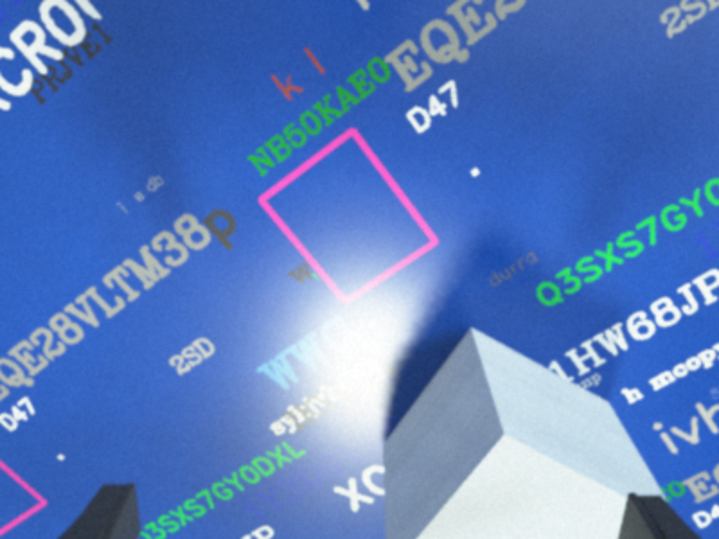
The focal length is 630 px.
[INFO] lens-to-surface at (256,139) distance: 18 centimetres
[INFO] lens-to-block @ (509,493) distance: 16 centimetres
[INFO] lens-to-surface at (617,229) distance: 18 centimetres
[INFO] lens-to-surface at (509,295) distance: 19 centimetres
